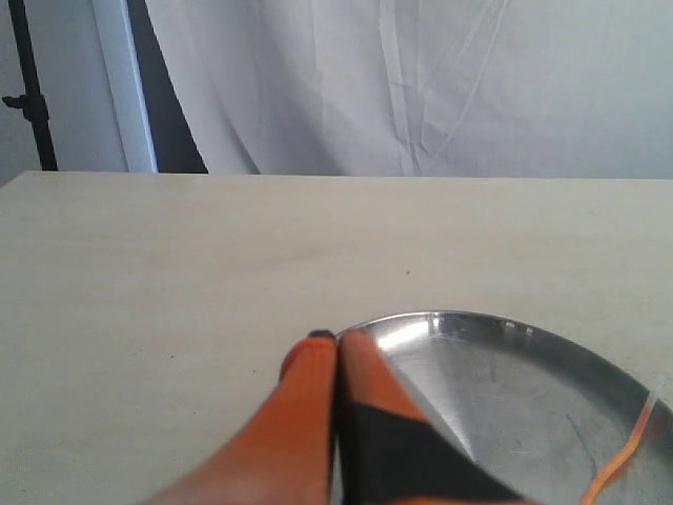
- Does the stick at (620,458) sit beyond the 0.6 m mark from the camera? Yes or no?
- no
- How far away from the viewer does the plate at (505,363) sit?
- 0.381 m
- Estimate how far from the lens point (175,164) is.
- 0.983 m
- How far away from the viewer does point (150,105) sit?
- 0.920 m
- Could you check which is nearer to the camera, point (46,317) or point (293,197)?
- point (46,317)
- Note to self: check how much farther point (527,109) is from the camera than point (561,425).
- 0.470 m
